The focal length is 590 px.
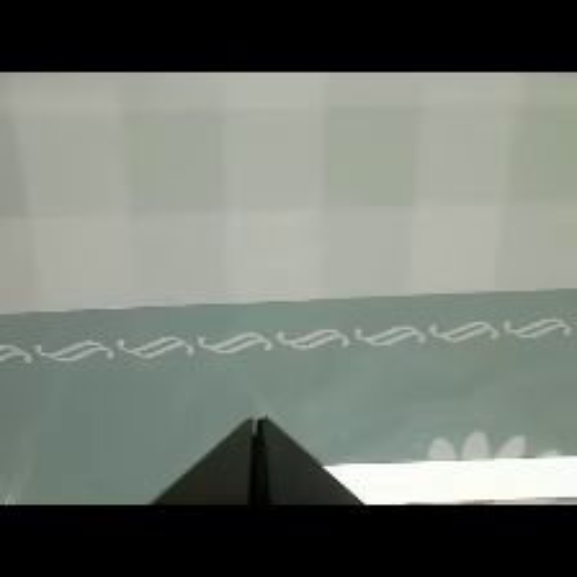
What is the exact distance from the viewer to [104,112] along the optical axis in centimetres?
23.0

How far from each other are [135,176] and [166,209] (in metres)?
0.018

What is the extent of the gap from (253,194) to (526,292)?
0.460ft

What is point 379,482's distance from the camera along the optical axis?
31.4 cm

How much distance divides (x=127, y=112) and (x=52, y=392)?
5.13 inches

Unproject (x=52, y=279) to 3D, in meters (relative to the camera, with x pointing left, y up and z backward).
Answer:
(0.085, 0.018, -0.254)

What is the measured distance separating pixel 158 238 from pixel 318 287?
0.075 m

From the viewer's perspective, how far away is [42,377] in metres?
0.271

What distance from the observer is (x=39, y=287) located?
25.4 cm

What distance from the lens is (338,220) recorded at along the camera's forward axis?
0.257m

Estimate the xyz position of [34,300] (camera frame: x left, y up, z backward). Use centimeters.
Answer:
(9.3, 0.9, -25.6)

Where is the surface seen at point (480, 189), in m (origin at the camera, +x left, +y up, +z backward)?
(-0.100, 0.057, -0.258)

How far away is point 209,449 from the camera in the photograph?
0.961 feet

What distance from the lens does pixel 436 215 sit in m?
0.261

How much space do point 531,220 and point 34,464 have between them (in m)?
0.258

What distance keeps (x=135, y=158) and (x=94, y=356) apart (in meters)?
0.092

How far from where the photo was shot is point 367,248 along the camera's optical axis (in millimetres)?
263

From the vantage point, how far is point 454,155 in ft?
0.828
